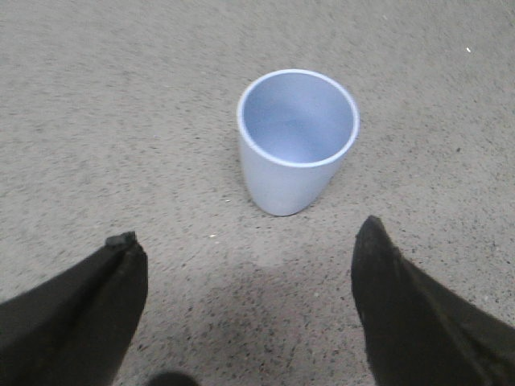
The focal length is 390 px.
* **the cup at (298, 117) long side (millimetres):** 107
* **breadth of the cup at (298, 117) (millimetres):** 74
